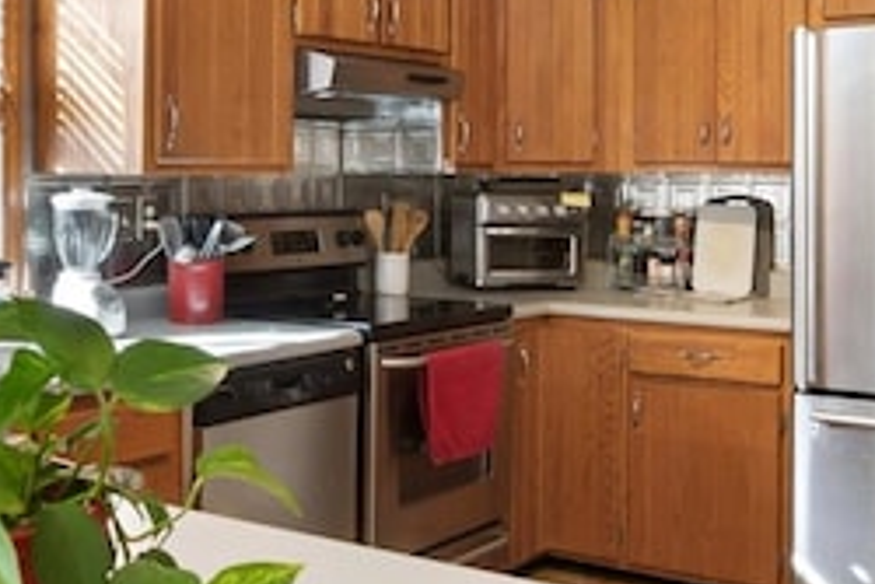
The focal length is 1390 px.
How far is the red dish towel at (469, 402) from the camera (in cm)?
390.9
